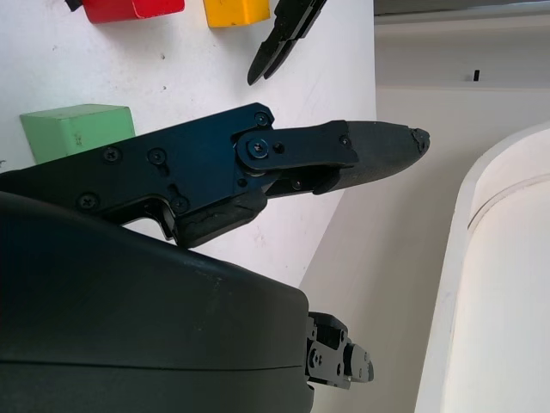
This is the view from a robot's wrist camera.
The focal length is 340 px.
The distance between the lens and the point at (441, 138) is 144 centimetres.
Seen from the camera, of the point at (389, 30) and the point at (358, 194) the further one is the point at (389, 30).
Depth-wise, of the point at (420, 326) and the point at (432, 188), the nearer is the point at (420, 326).
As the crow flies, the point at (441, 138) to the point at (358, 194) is 49 centimetres.
